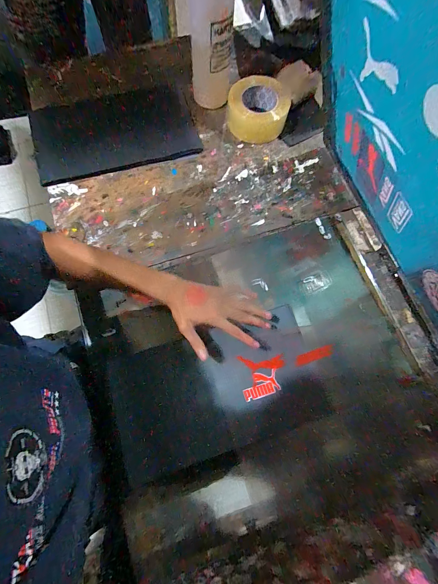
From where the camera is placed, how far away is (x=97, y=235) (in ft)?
1.711

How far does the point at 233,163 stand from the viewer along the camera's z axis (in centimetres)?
59.2

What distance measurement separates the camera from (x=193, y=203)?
0.554 meters

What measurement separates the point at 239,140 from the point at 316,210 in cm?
24.1

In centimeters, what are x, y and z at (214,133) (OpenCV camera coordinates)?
(-1.2, -36.2, 61.2)

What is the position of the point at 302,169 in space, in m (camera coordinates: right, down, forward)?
(0.184, -0.272, 0.592)

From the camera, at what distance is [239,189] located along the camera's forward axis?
57.1 cm

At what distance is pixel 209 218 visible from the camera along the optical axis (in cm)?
54.5

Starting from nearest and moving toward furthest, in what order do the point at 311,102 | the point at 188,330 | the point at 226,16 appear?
the point at 188,330
the point at 226,16
the point at 311,102

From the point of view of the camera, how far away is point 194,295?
17.19 inches

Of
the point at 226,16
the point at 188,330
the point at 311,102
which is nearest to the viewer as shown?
the point at 188,330

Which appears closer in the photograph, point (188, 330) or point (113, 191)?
point (188, 330)

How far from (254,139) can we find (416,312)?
50.2 cm

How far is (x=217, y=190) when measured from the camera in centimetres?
56.7

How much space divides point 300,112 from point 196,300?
1.726 ft

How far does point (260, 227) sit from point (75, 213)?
0.386 meters

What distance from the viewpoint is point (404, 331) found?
0.497 m

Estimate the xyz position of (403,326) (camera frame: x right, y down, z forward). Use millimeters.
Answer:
(358, 67, 499)

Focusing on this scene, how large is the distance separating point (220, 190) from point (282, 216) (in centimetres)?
14.6

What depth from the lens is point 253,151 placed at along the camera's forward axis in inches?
23.82

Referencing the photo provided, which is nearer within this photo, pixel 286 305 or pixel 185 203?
pixel 286 305

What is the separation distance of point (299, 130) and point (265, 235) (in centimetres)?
28.4
